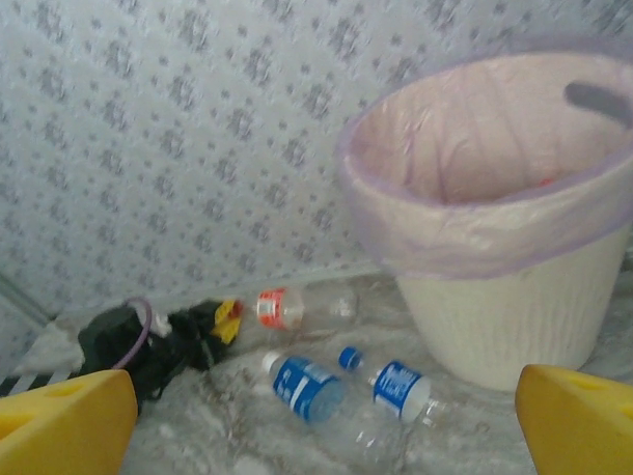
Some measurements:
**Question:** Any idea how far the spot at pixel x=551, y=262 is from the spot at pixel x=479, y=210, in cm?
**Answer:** 8.6

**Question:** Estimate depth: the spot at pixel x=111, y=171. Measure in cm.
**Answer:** 65.6

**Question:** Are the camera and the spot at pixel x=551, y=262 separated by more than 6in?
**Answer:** yep

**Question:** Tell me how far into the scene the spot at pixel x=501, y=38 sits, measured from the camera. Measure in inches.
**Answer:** 18.2

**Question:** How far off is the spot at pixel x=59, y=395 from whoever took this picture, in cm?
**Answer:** 7.8

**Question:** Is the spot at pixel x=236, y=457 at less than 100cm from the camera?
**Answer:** yep

